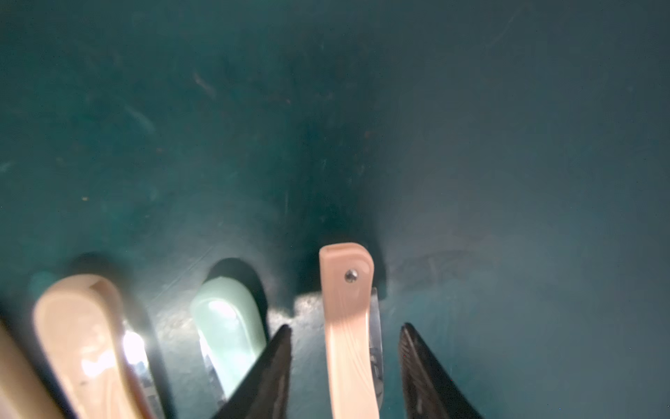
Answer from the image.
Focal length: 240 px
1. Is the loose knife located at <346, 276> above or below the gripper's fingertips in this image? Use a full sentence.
In the image, the loose knife located at <346, 276> is above the gripper's fingertips.
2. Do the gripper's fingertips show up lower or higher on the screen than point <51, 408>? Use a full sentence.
The gripper's fingertips are higher in the shot.
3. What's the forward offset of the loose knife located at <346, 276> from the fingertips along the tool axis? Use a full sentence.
Along the gripper's pointing direction, the loose knife located at <346, 276> lies ahead of the fingertips by 8 millimeters.
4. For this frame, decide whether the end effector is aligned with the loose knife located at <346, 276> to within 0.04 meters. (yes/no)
Yes.
